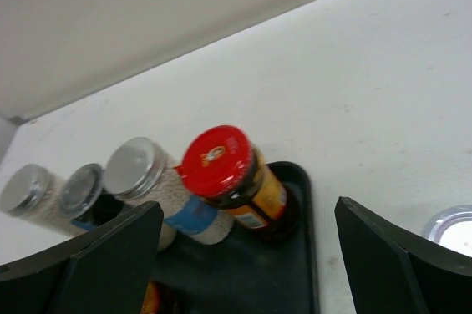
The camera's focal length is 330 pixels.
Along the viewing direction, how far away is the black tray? 34.0 centimetres
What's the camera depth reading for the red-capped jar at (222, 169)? 25.6 centimetres
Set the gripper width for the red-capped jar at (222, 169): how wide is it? 5.4 centimetres
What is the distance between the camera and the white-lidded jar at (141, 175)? 27.3 centimetres
